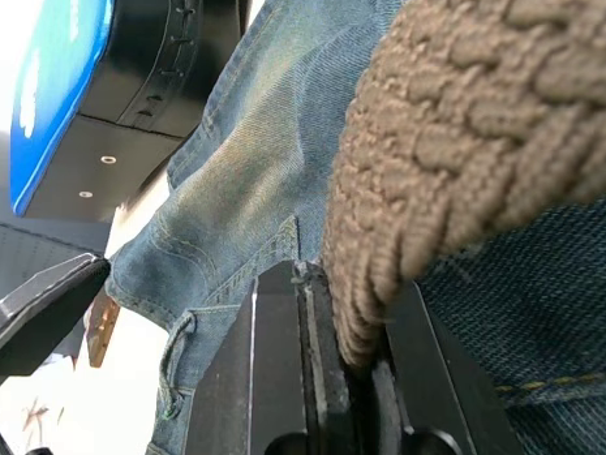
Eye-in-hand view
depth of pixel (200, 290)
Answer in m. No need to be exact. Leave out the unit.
0.27
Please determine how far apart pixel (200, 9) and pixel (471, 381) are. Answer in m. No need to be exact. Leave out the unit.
0.35
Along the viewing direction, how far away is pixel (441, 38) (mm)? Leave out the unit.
61
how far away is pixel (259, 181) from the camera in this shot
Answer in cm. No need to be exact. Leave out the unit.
23
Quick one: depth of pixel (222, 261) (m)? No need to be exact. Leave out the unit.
0.26
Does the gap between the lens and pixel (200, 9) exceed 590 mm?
No.
